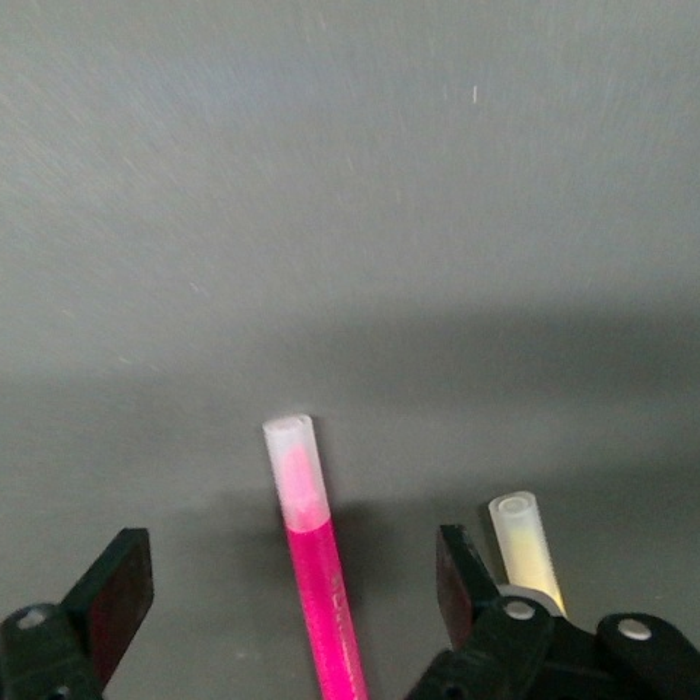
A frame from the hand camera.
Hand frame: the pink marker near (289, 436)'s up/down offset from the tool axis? up by 0.034 m
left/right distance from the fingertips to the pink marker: left by 0.003 m
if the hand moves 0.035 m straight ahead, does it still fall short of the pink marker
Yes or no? no
